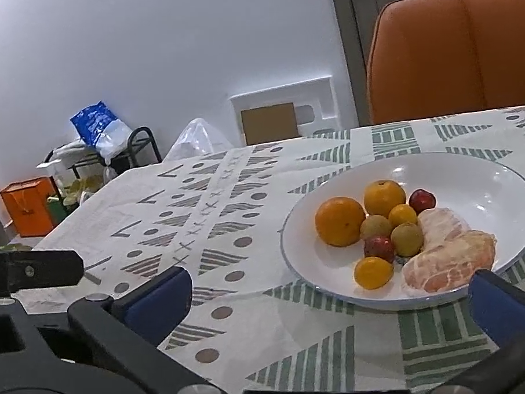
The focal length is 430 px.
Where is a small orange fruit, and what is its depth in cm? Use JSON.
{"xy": [339, 217], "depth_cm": 35.7}
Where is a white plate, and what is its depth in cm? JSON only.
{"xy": [493, 199], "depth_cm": 34.5}
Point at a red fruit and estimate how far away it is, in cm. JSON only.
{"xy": [419, 199], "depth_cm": 37.3}
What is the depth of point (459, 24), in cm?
80.7
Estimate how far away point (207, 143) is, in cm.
176.5
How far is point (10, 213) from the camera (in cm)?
220.5
